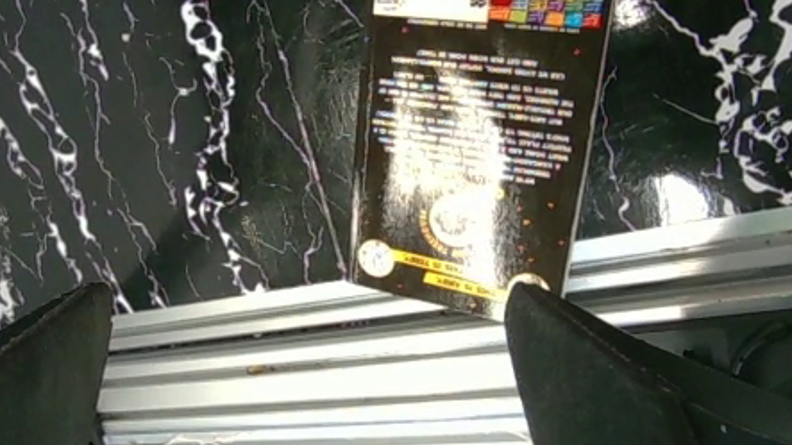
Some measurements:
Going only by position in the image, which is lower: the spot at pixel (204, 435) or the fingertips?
The spot at pixel (204, 435).

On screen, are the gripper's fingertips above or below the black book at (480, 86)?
Below.

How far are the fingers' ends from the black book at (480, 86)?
Roughly 10.0 inches.

